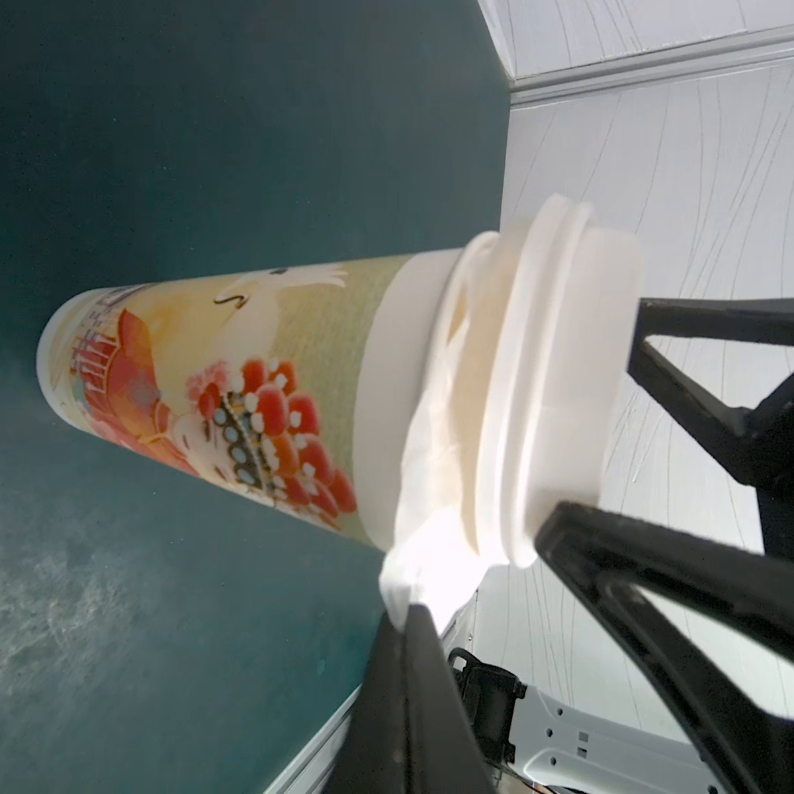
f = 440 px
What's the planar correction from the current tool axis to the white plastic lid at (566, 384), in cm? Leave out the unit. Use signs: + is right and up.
2.9, 5.2
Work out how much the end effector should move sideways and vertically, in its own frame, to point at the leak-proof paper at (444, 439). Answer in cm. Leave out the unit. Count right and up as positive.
0.7, 4.3
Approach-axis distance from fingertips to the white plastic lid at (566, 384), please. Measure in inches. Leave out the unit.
0.4
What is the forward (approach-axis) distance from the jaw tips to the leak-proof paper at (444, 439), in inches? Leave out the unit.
0.3
